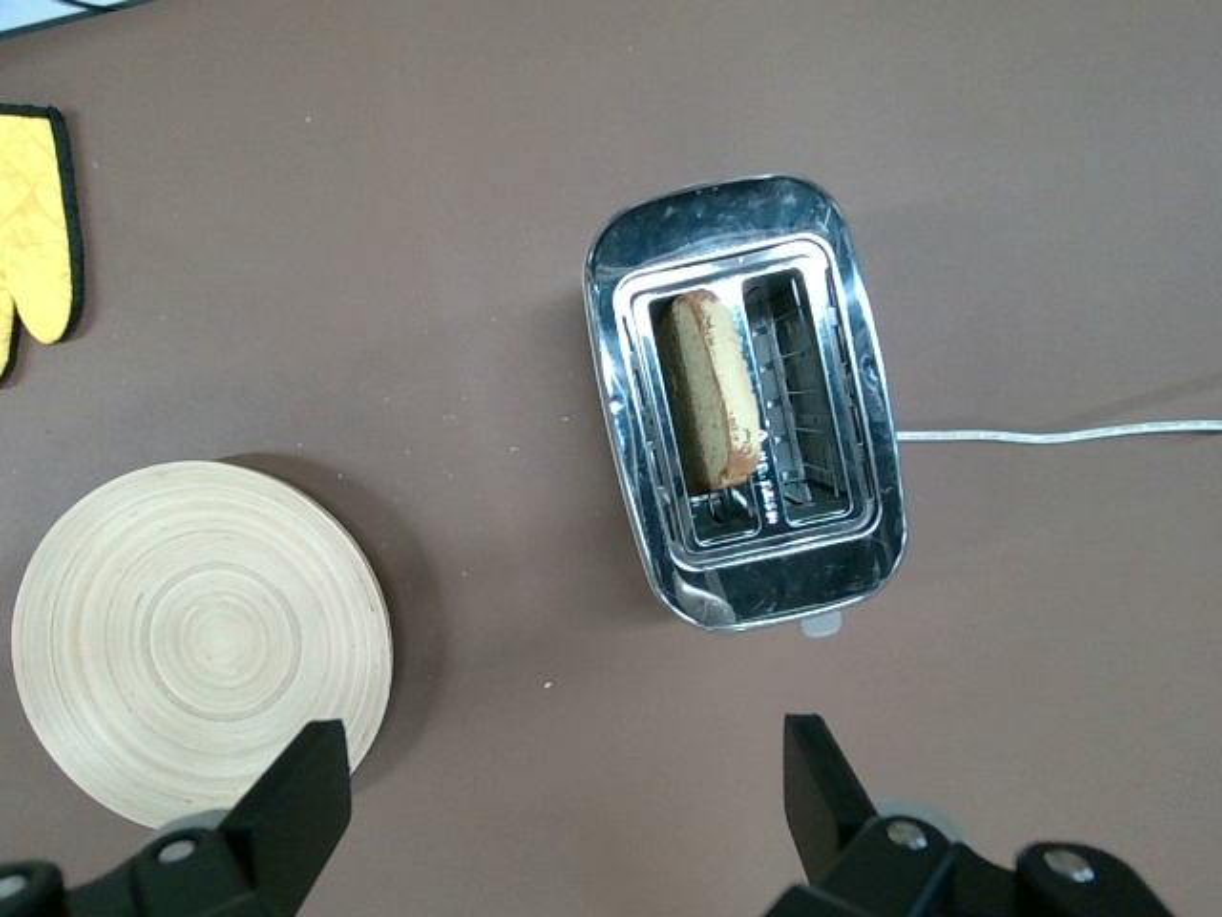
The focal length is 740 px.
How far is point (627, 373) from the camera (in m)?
0.411
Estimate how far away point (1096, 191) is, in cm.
57.0
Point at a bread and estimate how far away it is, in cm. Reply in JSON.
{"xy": [715, 409], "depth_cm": 38.2}
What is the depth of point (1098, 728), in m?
0.598
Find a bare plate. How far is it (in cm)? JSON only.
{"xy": [201, 612], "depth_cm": 58.9}
